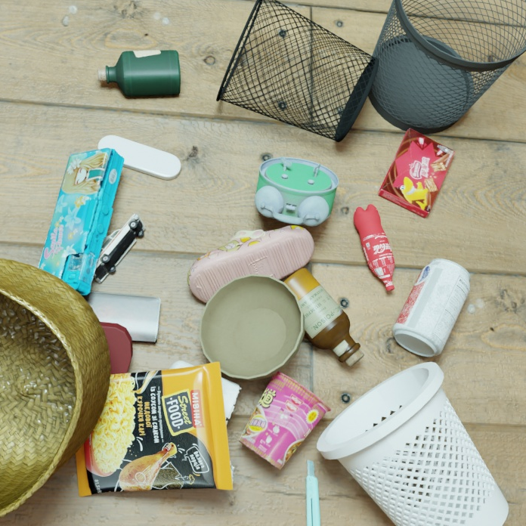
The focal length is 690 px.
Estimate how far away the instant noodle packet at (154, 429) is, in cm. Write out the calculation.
Edge pixels: (75, 455), (229, 454)
True size ≈ 20.3 cm
Size in the image = √((229 - 75)² + (455 - 454)²) = 154 px
Distance from the camera = focal length × true size / size in the image = 690 × 20.3 / 154 = 91.0 cm
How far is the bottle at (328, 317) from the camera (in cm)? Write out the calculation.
Edge pixels: (290, 274), (354, 364)
True size ≈ 16.3 cm
Size in the image = √((354 - 290)² + (364 - 274)²) = 110 px
Distance from the camera = focal length × true size / size in the image = 690 × 16.3 / 110 = 102.2 cm
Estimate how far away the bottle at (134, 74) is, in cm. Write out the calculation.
Edge pixels: (98, 75), (180, 72)
True size ≈ 13.4 cm
Size in the image = √((180 - 98)² + (75 - 72)²) = 82 px
Distance from the camera = focal length × true size / size in the image = 690 × 13.4 / 82 = 112.8 cm
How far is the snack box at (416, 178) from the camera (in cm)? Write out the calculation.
Edge pixels: (432, 139), (400, 206)
True size ≈ 12.3 cm
Size in the image = √((432 - 400)² + (206 - 139)²) = 74 px
Distance from the camera = focal length × true size / size in the image = 690 × 12.3 / 74 = 114.7 cm
